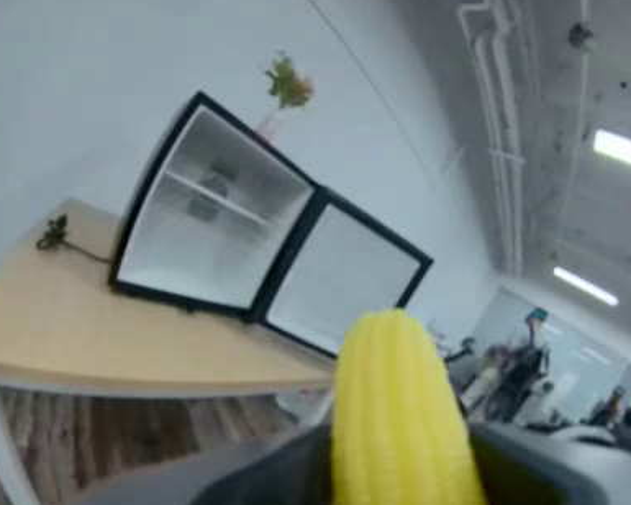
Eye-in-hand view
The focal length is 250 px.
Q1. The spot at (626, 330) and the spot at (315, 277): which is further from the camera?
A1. The spot at (626, 330)

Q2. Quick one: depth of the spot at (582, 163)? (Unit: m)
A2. 1.69 meters

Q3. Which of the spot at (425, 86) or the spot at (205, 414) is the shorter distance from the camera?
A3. The spot at (205, 414)

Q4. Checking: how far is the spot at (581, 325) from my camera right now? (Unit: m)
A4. 2.62 meters

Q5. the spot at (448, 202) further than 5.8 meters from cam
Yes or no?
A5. No

